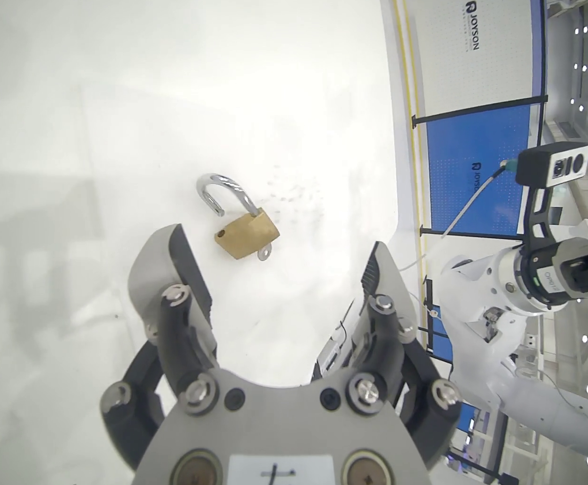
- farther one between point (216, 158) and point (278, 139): Point (278, 139).
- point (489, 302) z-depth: 10.2 inches.
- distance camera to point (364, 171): 14.9 inches.
